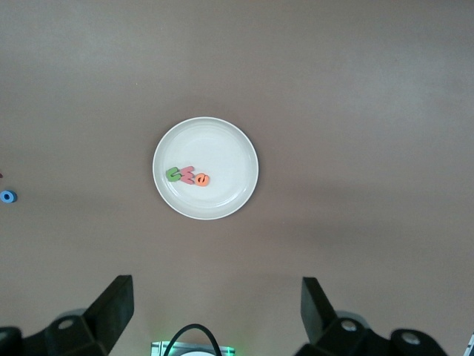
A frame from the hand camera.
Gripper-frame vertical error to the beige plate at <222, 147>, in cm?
7.4cm up
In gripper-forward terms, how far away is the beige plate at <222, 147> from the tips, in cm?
39.8cm
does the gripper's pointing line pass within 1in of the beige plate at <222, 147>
no
